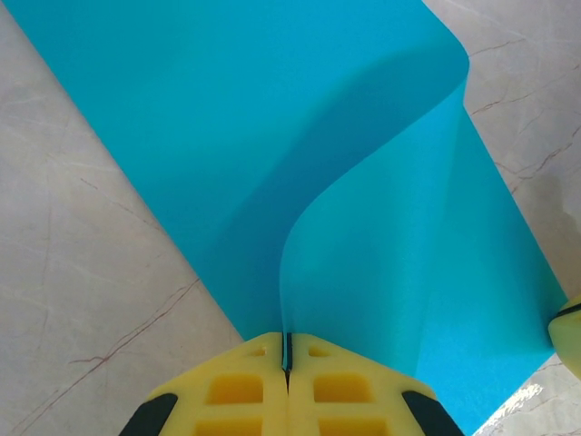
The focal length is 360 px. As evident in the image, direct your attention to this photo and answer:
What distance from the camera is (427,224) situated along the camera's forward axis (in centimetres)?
10.7

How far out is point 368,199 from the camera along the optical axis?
10.2 centimetres

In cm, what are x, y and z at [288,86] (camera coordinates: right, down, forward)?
(0.1, -3.6, 9.7)

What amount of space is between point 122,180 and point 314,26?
2.61 inches

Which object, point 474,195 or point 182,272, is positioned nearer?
point 182,272

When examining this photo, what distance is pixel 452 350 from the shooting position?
4.34 inches

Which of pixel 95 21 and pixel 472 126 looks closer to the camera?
pixel 95 21

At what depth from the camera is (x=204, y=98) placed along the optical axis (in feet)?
0.300

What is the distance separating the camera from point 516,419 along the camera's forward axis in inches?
4.61

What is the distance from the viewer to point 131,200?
8.8cm

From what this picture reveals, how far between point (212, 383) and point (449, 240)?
8.1 centimetres

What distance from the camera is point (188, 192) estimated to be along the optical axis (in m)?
0.091

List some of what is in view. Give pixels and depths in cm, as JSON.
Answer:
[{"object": "sheet", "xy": [273, 118], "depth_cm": 9.6}]

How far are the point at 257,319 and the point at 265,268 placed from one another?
1.4 cm

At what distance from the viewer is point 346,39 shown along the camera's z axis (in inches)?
3.97

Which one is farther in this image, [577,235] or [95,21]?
[577,235]

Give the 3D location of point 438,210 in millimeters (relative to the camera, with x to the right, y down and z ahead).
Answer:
(47, -3, 108)

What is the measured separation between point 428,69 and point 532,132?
0.043 meters
